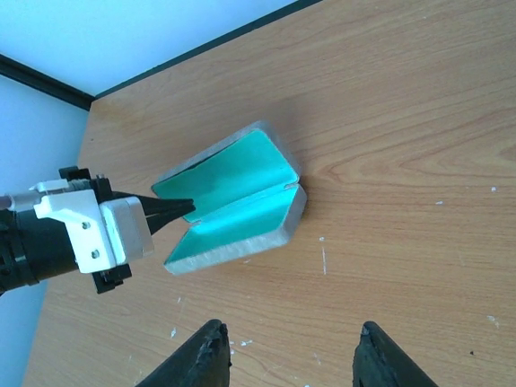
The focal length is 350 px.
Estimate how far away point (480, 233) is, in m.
0.234
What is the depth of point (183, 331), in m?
0.397
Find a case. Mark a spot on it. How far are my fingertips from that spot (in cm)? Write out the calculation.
Where the fingertips would meet: pixel (292, 333), depth ≈ 9.6 cm
Case: pixel (246, 192), depth ≈ 36.1 cm
Ahead = object depth − fingertip depth = 36.1 − 9.6 = 26.5 cm
Right of the fingertips ≈ -4.3 cm
Down from the fingertips ≈ -5.4 cm
Total distance = √(ahead² + right² + down²) = √(26.5² + (-4.3)² + (-5.4)²) = 27.4 cm
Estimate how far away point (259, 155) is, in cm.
32.4
